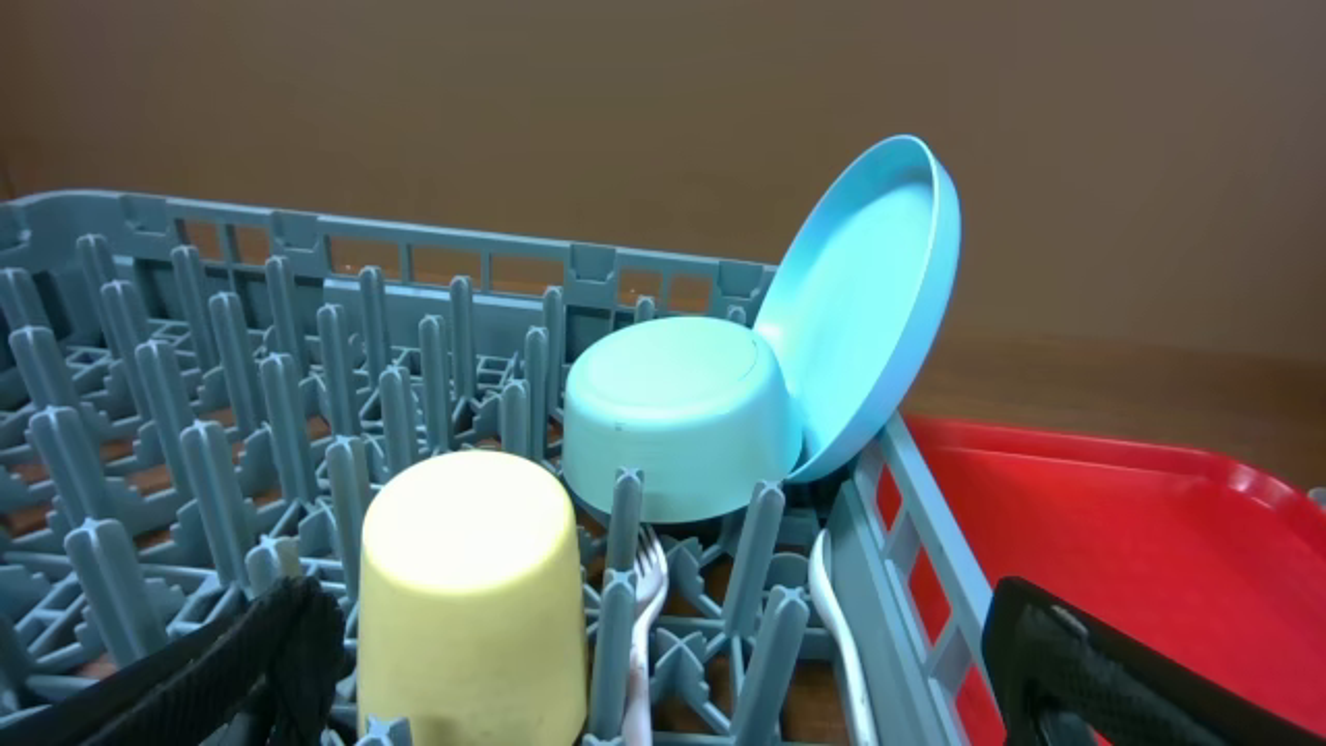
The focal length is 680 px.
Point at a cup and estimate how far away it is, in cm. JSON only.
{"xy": [473, 591], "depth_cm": 16.5}
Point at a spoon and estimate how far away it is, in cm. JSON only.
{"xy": [833, 624], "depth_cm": 26.6}
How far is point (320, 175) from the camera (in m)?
0.584
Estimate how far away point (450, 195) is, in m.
0.594
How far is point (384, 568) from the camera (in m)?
0.168
